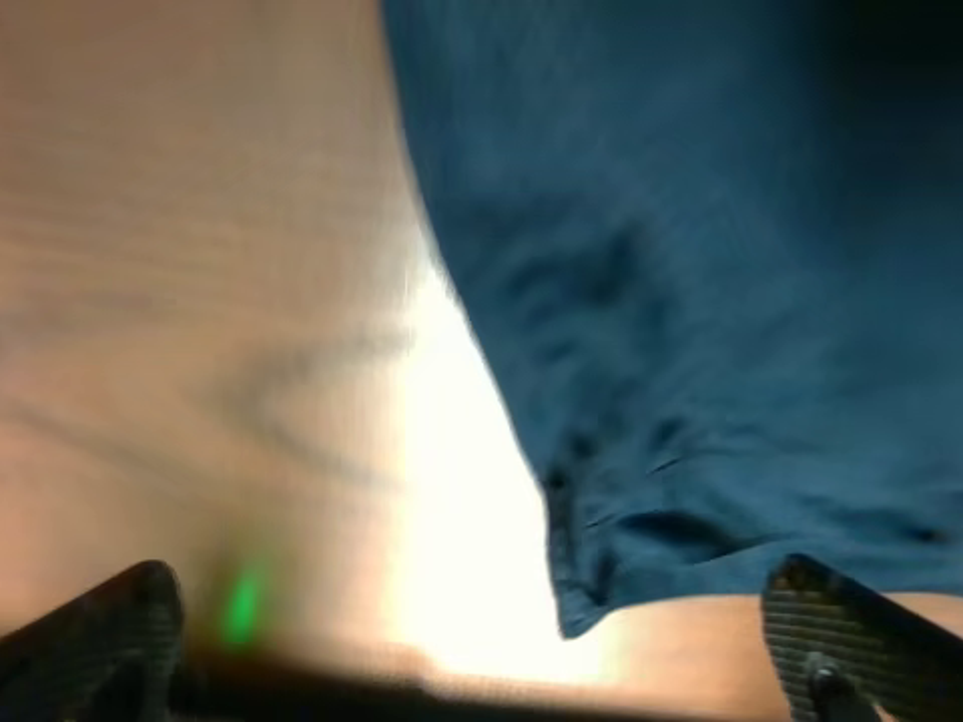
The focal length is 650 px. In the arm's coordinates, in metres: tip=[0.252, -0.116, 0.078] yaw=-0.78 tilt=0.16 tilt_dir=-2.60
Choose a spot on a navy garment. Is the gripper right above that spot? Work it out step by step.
Navy garment: pixel (765, 193)
Where the gripper would land: (486, 293)
Gap right in the image ~ 0.064 m
Gap up in the image ~ 0.029 m
Image right, in the arm's axes = (cos(yaw), sin(yaw)) = (cos(-0.78), sin(-0.78)) = (0.711, -0.703)
Image up, in the arm's axes = (-sin(yaw), cos(yaw)) = (0.703, 0.711)
Move = gap right * image right + gap up * image up = 0.064 * (0.711, -0.703) + 0.029 * (0.703, 0.711) = (0.066, -0.024) m
New position = tip + move = (0.252, -0.116) + (0.066, -0.024) = (0.318, -0.140) m
Length of the move = sqrt(0.066**2 + (-0.024)**2) = 0.070 m
Lined up (within 0.02 m)? 0.070 >= 0.02, so no
